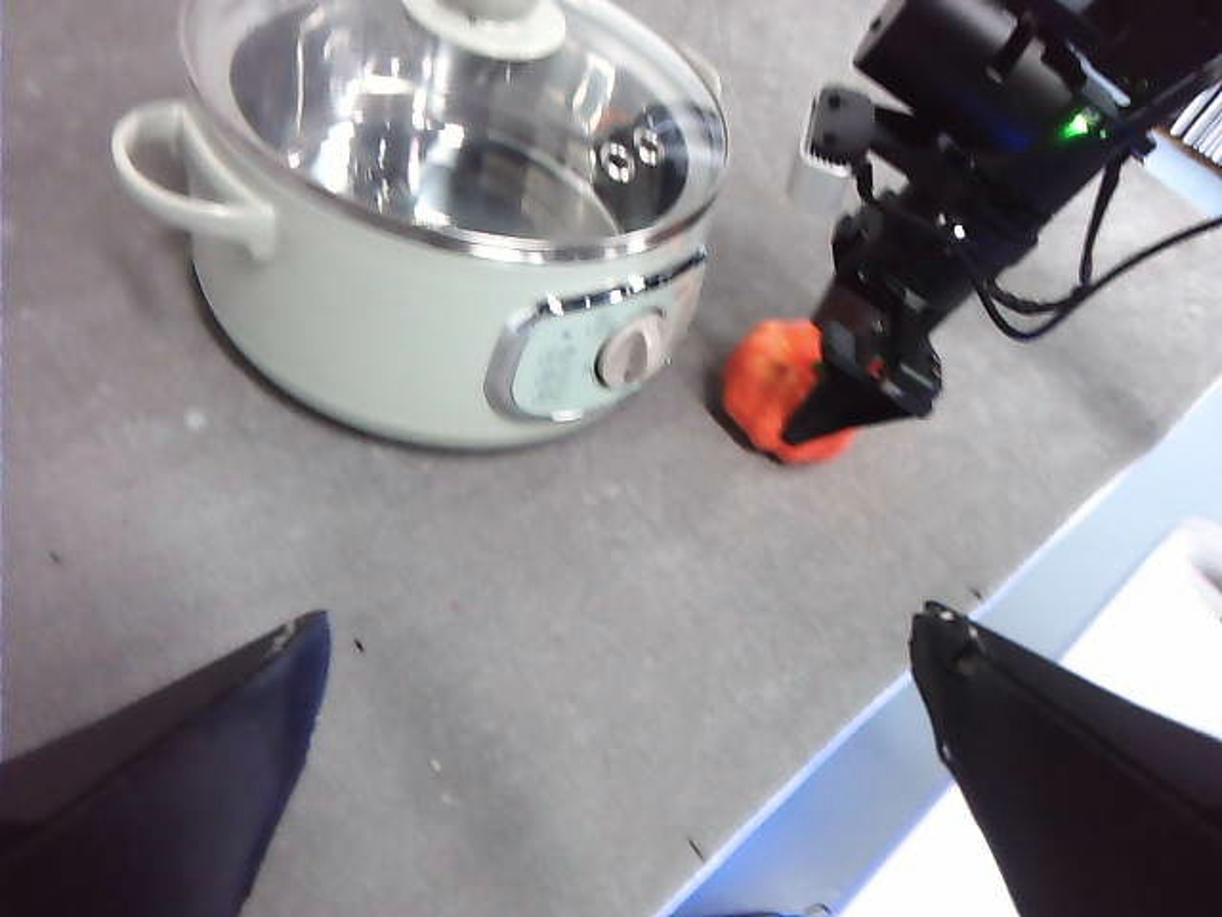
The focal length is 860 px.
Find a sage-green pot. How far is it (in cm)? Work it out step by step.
Pixel: (361, 325)
Opposite edges: (167, 226), (709, 226)
Size in the image = 709 - 167 = 542 px
Actual size: about 21.7 cm
Distance from the camera = focal length * actual size / size in the image = 860 * 21.7 / 542 = 34.4 cm
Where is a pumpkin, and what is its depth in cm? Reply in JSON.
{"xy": [774, 383], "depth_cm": 46.2}
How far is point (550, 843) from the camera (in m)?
0.338
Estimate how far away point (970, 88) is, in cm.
32.6
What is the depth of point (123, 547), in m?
0.364
